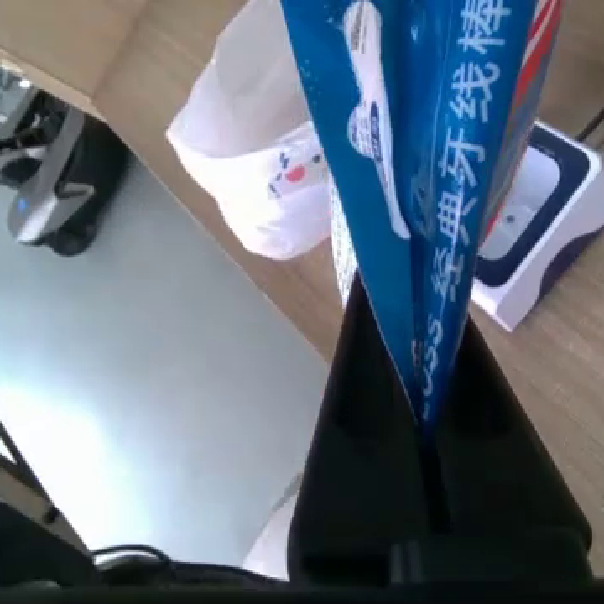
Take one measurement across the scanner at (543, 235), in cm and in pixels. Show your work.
Physical size ~ 10.8 cm
Opposite edges: (499, 323), (587, 148)
Apparent size = sqrt((587 - 499)**2 + (323 - 148)**2) = 196 px
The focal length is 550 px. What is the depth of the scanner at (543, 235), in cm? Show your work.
Distance = focal length * physical size / apparent size = 550 * 10.8 / 196 = 30.3 cm
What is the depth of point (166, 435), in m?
1.581
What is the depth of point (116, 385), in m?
1.744
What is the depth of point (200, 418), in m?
1.530
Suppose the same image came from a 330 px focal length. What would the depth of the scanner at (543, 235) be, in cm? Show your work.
Distance = focal length * physical size / apparent size = 330 * 10.8 / 196 = 18.2 cm
